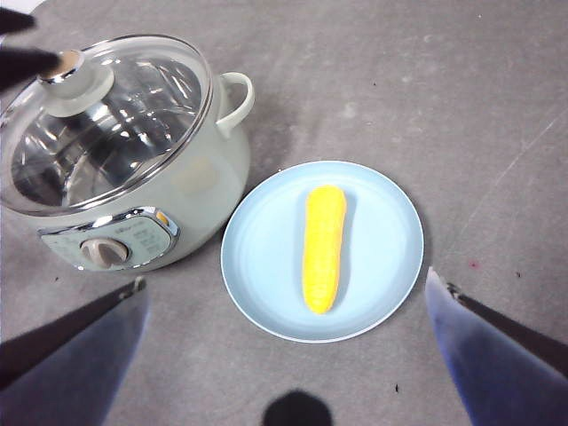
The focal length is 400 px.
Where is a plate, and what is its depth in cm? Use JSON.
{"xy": [383, 239], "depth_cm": 40.3}
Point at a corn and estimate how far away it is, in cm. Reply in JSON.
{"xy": [326, 204], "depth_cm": 39.9}
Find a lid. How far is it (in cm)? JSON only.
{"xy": [101, 122], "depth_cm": 47.5}
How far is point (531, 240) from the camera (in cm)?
37.5
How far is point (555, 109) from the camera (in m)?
0.448
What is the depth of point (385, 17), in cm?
61.1
